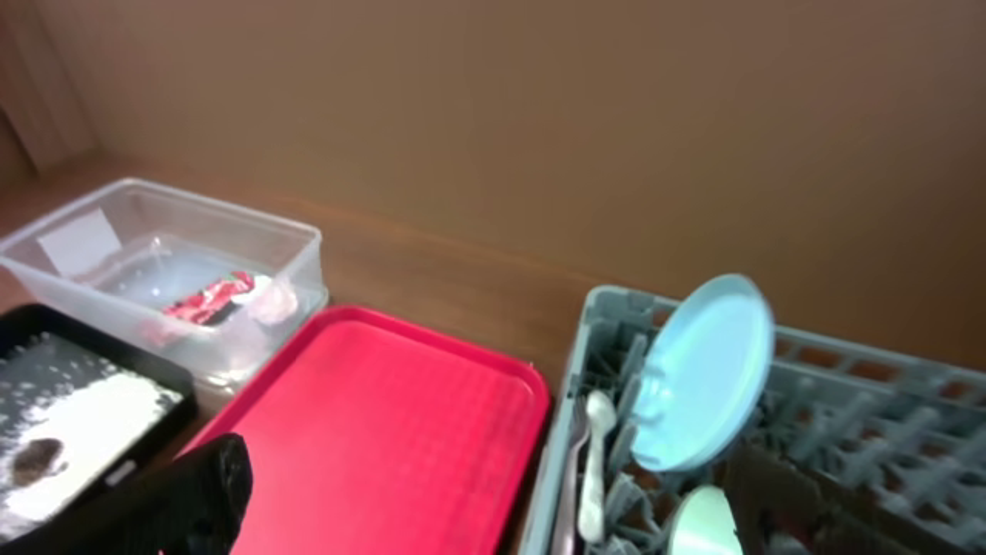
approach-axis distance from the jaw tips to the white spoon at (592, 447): 28.3 cm
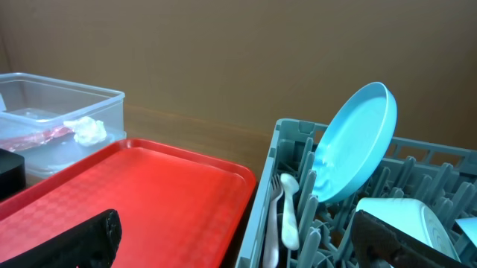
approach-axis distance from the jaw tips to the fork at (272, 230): 14.5 cm
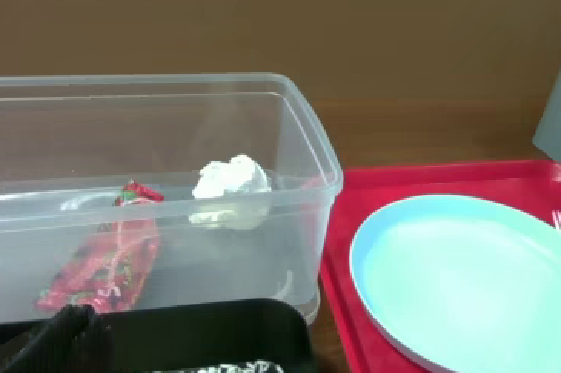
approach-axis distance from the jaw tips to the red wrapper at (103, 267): 12.9 cm
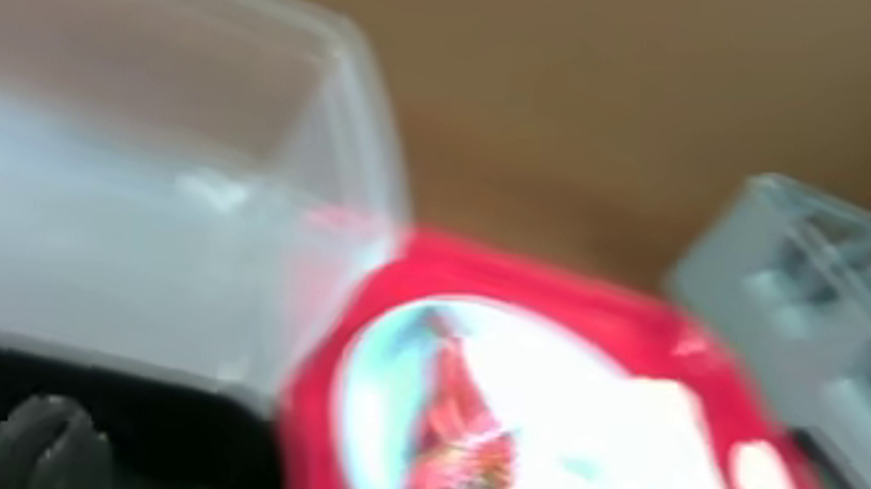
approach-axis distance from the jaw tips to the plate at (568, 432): 23.6 cm
